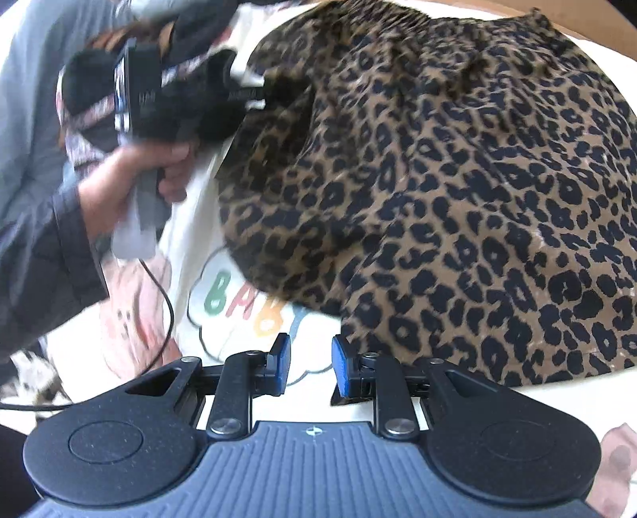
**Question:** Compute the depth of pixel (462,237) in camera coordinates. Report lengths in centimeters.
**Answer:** 20.5 cm

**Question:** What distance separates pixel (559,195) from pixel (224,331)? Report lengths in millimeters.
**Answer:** 350 mm

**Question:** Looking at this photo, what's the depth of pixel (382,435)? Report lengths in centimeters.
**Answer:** 5.4 cm

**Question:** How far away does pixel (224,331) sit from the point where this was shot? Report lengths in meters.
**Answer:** 0.309 m

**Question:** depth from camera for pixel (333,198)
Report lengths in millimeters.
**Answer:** 260 mm

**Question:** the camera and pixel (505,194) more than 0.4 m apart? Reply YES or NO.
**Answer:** NO

